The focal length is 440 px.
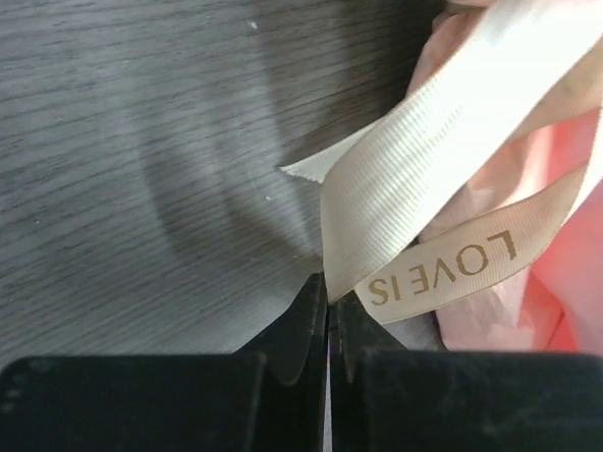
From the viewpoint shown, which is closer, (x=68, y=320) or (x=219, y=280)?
(x=68, y=320)

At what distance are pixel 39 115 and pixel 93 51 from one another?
20 mm

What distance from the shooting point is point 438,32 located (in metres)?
0.137

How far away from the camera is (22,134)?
0.347 feet

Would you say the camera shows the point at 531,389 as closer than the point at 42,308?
Yes

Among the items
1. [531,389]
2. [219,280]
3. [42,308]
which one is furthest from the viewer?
[219,280]

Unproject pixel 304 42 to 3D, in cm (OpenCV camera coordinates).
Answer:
(0.1, -6.0, 14.5)

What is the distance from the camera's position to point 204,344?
14.8 cm

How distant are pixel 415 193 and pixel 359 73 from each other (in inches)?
3.06

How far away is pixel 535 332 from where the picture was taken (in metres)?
0.160

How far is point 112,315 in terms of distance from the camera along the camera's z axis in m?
0.127

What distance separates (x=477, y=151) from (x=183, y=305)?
0.097 metres

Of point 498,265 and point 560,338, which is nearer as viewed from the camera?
point 498,265

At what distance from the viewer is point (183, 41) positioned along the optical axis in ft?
0.400

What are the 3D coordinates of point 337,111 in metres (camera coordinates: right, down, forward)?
(0.013, -0.042, 0.160)

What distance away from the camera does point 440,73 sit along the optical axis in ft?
0.309

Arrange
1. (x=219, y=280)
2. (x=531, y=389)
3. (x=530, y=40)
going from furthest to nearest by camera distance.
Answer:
(x=219, y=280)
(x=530, y=40)
(x=531, y=389)

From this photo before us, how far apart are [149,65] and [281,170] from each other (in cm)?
5.2

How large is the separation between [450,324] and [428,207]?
0.115 meters

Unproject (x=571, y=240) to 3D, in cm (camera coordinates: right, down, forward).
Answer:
(9.0, 0.5, 13.9)

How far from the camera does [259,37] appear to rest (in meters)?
0.135

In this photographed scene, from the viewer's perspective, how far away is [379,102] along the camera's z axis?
0.563 ft

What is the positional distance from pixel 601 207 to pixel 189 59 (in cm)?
13.0
